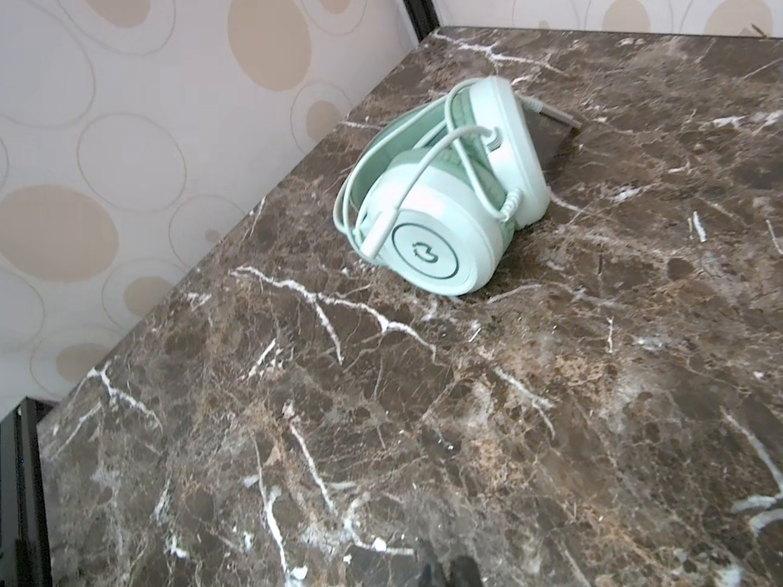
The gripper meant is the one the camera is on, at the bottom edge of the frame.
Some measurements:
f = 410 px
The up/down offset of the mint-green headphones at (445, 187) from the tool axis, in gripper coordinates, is 6 centimeters up.
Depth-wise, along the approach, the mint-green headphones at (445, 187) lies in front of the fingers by 20 centimeters.
